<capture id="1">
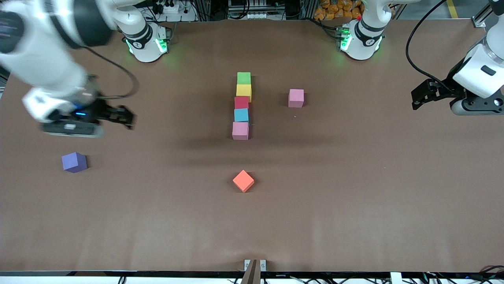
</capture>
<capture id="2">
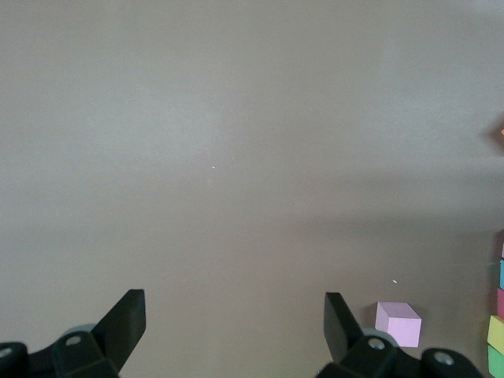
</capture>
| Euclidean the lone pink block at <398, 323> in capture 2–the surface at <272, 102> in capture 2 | 0.481 meters. |
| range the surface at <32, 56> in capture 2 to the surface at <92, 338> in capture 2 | 0.692 meters. |
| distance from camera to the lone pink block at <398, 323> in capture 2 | 0.571 meters. |
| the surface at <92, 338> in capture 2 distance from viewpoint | 0.108 meters. |
